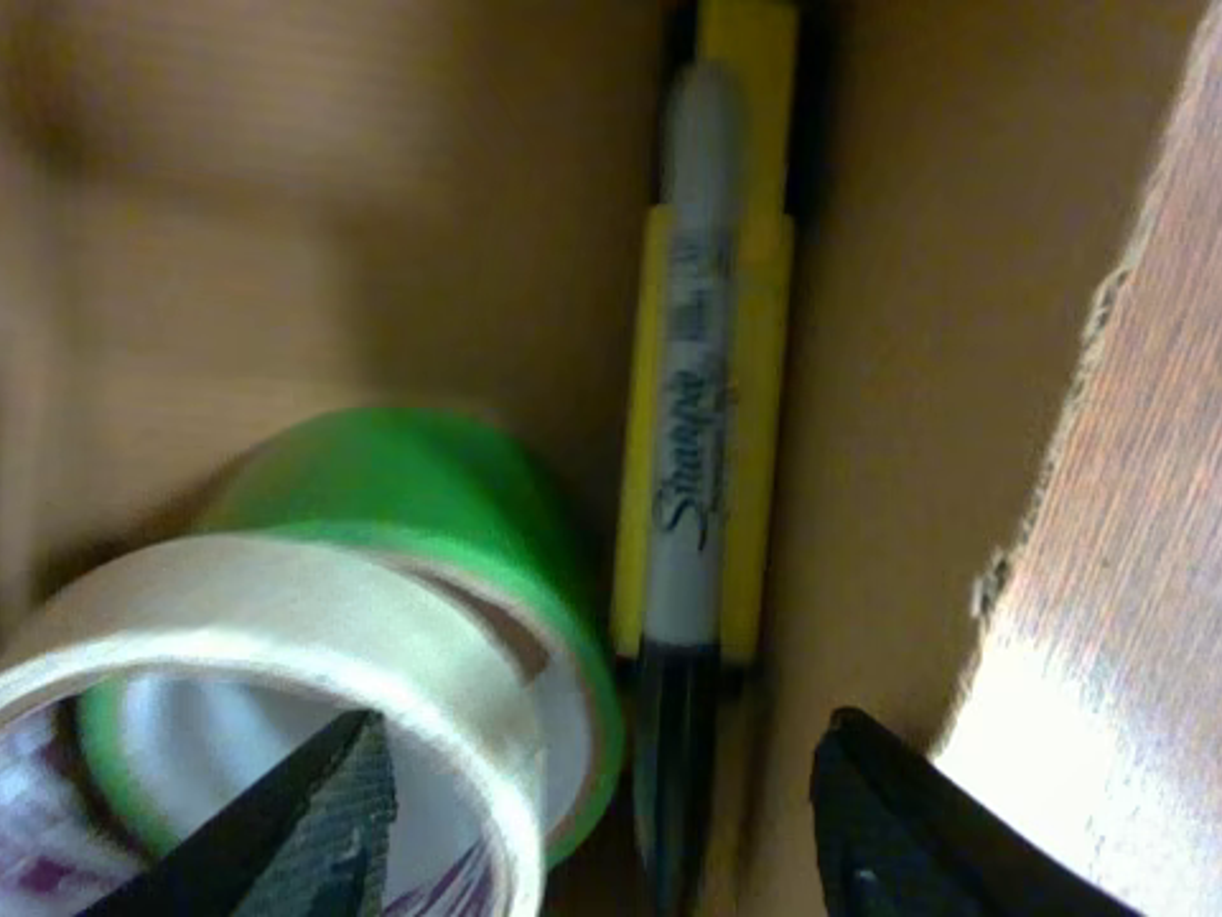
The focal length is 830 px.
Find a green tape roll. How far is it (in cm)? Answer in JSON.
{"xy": [421, 500], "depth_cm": 13.8}
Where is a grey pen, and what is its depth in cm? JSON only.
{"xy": [703, 113], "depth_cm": 12.6}
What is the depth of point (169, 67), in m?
0.143
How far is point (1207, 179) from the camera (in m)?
0.163
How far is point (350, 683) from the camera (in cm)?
10.8
